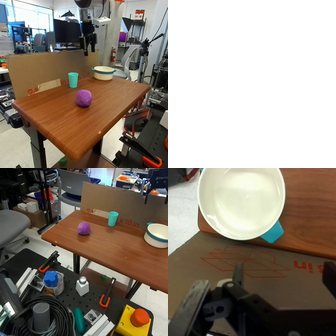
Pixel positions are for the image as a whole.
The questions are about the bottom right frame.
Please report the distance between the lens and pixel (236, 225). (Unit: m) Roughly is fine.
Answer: approximately 0.28 metres
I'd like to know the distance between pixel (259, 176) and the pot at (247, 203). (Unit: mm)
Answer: approximately 44 millimetres
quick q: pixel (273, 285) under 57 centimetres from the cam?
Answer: yes
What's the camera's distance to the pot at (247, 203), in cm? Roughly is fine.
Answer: approximately 27 centimetres
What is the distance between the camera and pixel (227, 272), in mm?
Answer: approximately 266 millimetres
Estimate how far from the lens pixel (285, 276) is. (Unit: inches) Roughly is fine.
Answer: approximately 11 inches
